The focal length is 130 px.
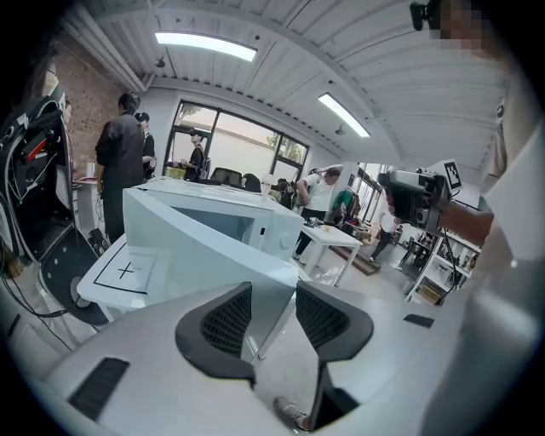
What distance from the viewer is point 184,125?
2.23 meters

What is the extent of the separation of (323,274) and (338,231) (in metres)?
0.86

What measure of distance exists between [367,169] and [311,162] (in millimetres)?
3302

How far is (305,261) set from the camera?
93.34 inches

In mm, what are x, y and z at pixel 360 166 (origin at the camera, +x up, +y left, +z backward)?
(2228, -3695, -4589)

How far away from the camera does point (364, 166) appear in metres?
4.66

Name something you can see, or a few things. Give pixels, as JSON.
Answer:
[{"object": "door", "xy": [204, 246]}]

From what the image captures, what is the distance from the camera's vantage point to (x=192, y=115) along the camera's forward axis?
87.38 inches

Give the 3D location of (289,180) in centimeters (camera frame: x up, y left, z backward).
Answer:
(119.4, -51.6, -380.5)

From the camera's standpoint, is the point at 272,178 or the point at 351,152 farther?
the point at 351,152

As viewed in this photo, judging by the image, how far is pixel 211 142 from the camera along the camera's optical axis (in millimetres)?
2647

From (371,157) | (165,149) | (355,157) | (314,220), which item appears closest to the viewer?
(314,220)

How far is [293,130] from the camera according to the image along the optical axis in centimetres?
307.4

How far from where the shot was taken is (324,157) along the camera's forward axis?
145.05 inches

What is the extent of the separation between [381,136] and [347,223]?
9.080 ft

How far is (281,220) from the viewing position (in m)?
0.36

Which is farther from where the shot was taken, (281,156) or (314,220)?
(281,156)

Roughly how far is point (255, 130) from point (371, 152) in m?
3.33
